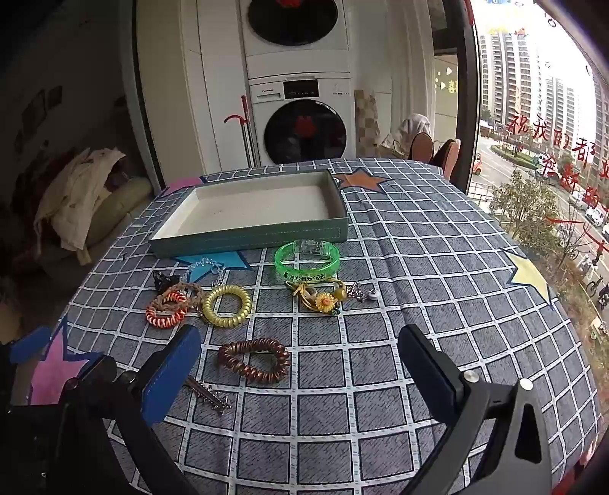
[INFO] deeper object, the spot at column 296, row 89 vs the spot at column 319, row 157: The spot at column 319, row 157
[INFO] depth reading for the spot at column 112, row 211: 0.829 m
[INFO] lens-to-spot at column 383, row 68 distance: 1.063 m
